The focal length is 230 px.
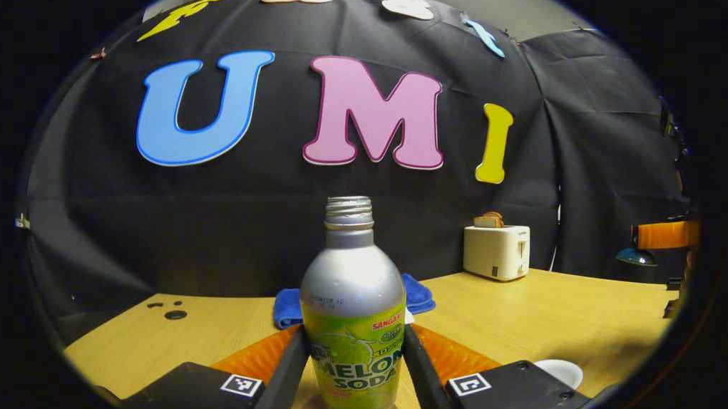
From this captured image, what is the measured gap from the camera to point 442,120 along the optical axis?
1.880 feet

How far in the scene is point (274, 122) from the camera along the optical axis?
0.451m

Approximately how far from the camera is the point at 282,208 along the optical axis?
46.2 centimetres

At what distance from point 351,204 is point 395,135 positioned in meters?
0.471

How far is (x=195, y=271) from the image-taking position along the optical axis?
0.406m

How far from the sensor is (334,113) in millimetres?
490

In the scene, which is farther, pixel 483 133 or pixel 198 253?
pixel 483 133

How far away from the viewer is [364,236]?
114 millimetres

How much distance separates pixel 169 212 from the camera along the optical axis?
0.388 m

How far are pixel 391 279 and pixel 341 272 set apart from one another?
25 mm

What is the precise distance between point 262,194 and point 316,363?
0.416m

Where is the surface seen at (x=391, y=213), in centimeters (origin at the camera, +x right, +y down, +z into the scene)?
(6.6, 2.4, 54.8)

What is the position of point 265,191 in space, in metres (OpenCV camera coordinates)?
(-0.205, -0.034, 0.453)

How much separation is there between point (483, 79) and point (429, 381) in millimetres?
872

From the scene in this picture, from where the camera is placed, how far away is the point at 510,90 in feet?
1.967

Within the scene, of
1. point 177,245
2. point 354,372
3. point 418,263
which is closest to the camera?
point 354,372

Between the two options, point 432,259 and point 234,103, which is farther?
point 432,259

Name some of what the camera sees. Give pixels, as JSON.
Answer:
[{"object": "white teacup", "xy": [562, 370]}, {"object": "silver water bottle", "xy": [354, 297]}]
